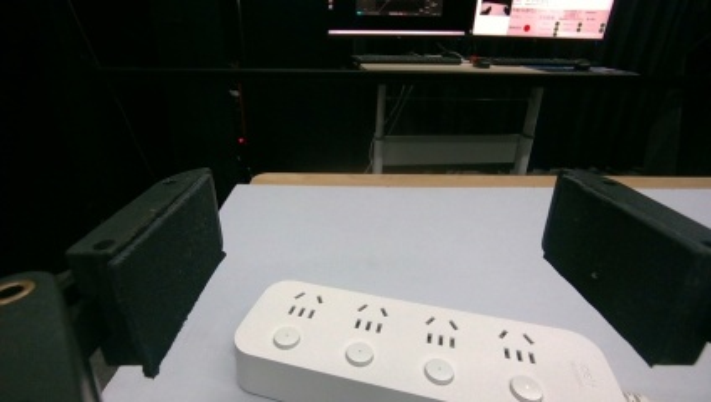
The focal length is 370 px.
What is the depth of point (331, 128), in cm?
210.0
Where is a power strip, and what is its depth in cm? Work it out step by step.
Location: (420, 352)
Endpoints: (235, 340), (589, 340)
Apparent size = 589 − 235 = 354 px
Real size ≈ 20.1 cm
Depth = focal length × real size / apparent size = 370 × 20.1 / 354 = 21.0 cm
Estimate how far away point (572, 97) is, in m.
2.166
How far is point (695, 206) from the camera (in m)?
0.490
